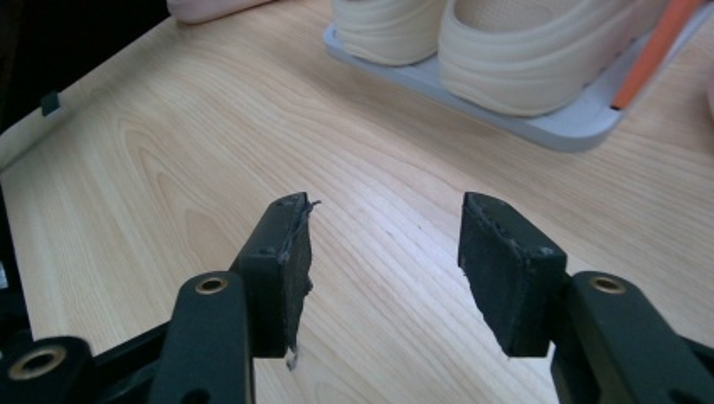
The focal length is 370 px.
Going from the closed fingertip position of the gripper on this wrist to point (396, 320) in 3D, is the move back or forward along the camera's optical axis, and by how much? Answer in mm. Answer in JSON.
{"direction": "forward", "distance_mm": 70}

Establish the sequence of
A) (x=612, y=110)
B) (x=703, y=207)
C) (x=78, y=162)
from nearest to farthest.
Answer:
(x=703, y=207)
(x=612, y=110)
(x=78, y=162)

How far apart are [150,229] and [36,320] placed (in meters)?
0.094

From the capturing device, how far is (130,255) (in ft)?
0.846

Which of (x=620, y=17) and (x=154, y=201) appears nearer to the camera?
(x=620, y=17)

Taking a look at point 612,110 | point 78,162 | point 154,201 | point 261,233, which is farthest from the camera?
point 78,162

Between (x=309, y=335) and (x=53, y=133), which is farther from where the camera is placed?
(x=53, y=133)

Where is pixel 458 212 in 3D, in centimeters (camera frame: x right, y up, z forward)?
(5.7, -0.6, 20.5)

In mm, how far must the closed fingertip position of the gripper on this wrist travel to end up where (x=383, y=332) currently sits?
90

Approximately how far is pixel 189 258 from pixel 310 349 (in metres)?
0.110

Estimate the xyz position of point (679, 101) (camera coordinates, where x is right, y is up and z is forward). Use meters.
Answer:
(0.183, 0.056, 0.205)

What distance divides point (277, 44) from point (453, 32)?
0.715 feet

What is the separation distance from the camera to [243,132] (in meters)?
0.299

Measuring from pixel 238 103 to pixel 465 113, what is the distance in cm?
19.6

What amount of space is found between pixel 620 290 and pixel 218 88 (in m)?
0.354

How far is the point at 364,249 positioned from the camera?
209 mm

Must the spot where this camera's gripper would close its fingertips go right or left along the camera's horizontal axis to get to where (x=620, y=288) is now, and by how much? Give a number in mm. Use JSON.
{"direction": "right", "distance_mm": 39}

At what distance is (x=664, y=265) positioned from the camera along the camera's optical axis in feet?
0.534

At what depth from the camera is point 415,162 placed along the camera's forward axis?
233 mm

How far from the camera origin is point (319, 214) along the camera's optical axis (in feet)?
0.758

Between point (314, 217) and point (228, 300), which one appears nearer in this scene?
point (228, 300)

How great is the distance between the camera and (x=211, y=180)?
277mm

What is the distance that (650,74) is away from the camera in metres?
0.198

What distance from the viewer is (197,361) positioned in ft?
0.172

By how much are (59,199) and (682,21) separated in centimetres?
45.0

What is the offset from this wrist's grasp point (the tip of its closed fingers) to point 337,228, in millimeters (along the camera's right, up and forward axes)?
(-20, -10, 110)

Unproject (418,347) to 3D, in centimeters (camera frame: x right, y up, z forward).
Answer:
(2.9, -6.9, 17.3)
